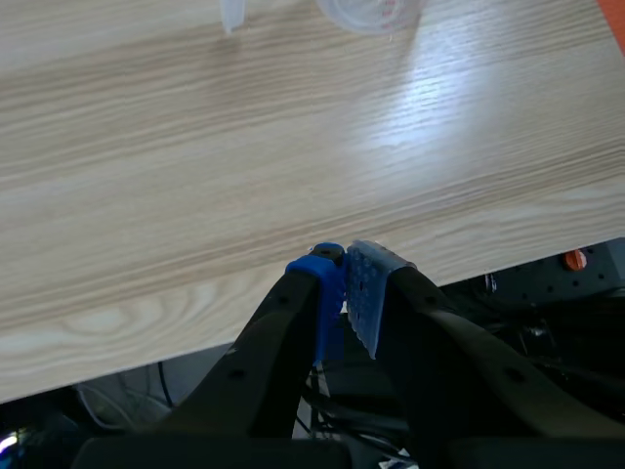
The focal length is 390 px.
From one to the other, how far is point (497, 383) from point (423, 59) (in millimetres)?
227

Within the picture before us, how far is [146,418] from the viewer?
872 millimetres

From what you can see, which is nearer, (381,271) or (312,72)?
(381,271)

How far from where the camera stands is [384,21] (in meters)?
0.244

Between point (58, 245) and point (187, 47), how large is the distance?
14.6 centimetres

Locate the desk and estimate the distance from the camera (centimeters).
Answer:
[195, 175], 22.8 centimeters

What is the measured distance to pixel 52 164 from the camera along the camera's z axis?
0.757ft

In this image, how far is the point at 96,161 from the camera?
9.08 inches

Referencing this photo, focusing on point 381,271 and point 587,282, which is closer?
point 381,271

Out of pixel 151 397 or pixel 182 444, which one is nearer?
pixel 182 444

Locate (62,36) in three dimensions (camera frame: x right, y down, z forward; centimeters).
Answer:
(-16.4, -13.4, 24.8)

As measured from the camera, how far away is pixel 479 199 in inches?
8.71

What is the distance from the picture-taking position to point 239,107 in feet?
0.773

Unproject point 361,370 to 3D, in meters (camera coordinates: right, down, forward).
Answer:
(0.051, 0.140, 0.418)

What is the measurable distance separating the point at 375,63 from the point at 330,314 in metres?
0.185

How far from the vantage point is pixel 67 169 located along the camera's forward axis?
23.0cm

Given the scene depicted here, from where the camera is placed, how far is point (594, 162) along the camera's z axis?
0.735 ft

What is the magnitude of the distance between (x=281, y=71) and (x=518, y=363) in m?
0.222
